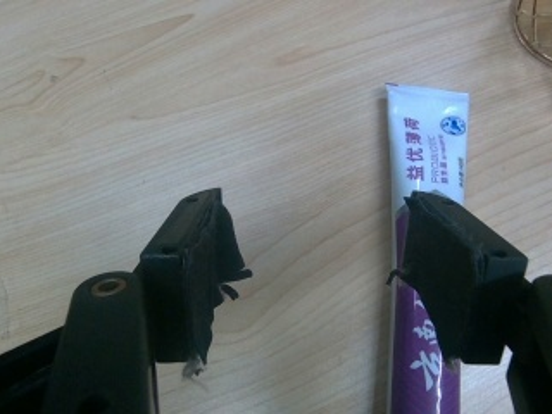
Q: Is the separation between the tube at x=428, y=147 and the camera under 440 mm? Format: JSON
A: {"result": true}
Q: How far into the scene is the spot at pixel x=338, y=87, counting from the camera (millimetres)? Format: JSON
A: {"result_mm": 214}
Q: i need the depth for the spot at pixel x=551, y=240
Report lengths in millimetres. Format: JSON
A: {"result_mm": 186}
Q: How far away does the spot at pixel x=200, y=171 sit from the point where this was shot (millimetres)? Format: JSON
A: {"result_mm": 208}
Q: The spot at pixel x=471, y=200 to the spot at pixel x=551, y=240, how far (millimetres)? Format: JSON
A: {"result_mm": 43}
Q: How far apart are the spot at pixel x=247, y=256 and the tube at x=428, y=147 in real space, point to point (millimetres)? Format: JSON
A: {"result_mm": 107}
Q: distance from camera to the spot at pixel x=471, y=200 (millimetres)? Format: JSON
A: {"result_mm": 194}
